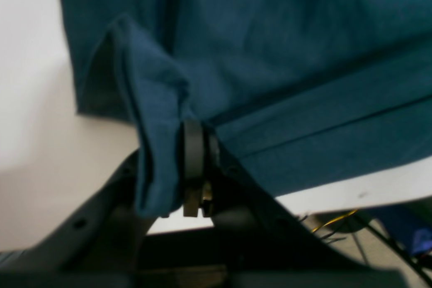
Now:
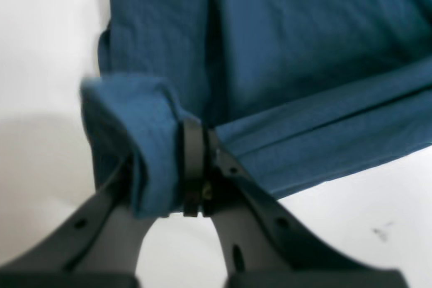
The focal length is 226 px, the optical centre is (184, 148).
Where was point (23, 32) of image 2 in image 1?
out of view
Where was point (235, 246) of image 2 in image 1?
on the gripper
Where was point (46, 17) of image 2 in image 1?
out of view
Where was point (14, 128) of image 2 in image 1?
out of view
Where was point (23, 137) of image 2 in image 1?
out of view
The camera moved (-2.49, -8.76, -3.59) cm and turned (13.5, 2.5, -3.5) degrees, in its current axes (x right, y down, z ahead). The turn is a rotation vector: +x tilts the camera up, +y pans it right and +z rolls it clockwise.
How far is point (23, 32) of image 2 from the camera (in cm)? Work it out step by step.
Match in image 1: out of view, so can't triangulate
Depth by eye ≈ 20.7 cm
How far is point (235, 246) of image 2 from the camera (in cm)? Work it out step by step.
Match in image 1: it moves with the camera, so can't triangulate
Depth by eye ≈ 8.1 cm
